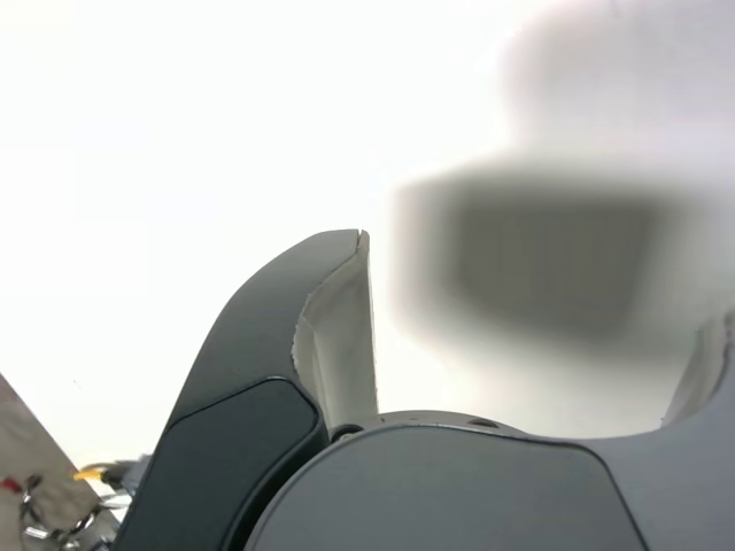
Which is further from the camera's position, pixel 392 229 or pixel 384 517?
pixel 392 229

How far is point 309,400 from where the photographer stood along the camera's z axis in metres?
0.070

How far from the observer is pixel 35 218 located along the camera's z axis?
0.937 ft

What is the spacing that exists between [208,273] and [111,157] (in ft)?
0.270

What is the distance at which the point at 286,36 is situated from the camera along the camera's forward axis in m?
0.191

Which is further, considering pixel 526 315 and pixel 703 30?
pixel 526 315

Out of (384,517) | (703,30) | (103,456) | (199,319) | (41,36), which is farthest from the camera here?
(103,456)

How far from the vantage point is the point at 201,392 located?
7.3 cm

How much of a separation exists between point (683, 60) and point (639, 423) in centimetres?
18.2

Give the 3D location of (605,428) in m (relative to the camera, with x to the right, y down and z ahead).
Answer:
(0.136, 0.086, 0.251)

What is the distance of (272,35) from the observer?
0.629ft

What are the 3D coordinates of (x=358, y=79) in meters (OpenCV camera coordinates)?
(-0.002, -0.084, 0.192)

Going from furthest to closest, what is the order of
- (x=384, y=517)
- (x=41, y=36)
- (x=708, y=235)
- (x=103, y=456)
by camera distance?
(x=103, y=456)
(x=41, y=36)
(x=708, y=235)
(x=384, y=517)

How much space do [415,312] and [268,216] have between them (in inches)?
3.72

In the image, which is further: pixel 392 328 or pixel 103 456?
pixel 103 456

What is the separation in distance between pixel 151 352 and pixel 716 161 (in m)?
0.343

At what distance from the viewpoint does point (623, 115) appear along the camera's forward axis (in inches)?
6.79

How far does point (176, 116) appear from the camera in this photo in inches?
8.79

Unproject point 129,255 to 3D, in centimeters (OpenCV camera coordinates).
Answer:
(-14.8, -1.3, 28.0)

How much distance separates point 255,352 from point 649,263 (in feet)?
0.623

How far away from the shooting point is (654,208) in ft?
0.611

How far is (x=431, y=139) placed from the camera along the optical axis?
196mm

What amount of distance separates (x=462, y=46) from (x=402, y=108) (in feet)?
0.110
